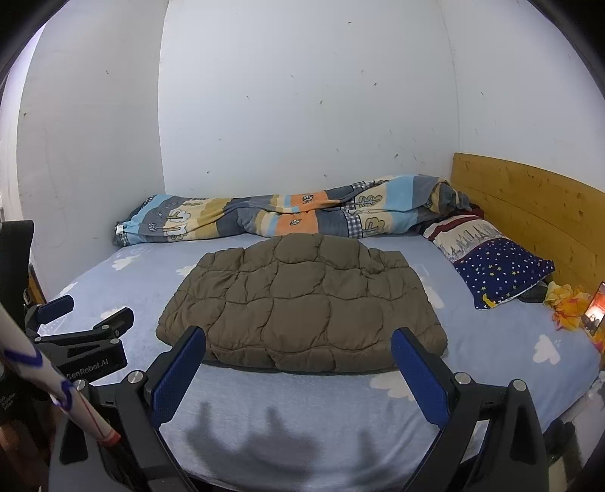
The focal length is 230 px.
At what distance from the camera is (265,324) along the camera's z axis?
36.7cm

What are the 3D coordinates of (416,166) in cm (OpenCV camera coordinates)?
(71.6, -57.4, 119.9)

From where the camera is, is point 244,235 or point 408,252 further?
point 244,235

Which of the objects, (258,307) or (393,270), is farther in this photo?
(393,270)

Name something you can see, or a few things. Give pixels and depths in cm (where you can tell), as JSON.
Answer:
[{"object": "wooden headboard", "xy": [529, 204]}, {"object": "phone", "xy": [594, 314]}, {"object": "starred pillow", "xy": [498, 260], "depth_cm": 51.5}, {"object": "rolled striped duvet", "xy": [287, 217], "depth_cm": 93.8}]

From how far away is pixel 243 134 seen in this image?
120.8 cm

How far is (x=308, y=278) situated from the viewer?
0.436 metres

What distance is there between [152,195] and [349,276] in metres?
1.384

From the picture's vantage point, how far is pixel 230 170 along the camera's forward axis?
51.59 inches

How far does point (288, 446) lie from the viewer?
0.252m

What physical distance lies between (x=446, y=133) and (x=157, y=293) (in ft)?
5.466

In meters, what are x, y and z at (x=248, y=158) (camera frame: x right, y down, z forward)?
(-0.295, -0.613, 1.271)

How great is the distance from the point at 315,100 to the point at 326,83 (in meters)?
0.125

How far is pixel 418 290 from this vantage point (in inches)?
16.86

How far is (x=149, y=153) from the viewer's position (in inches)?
44.90

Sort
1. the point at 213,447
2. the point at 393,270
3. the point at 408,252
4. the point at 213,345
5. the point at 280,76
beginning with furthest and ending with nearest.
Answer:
the point at 280,76
the point at 408,252
the point at 393,270
the point at 213,345
the point at 213,447

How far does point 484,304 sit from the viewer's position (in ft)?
1.545

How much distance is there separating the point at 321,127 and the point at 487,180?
946mm
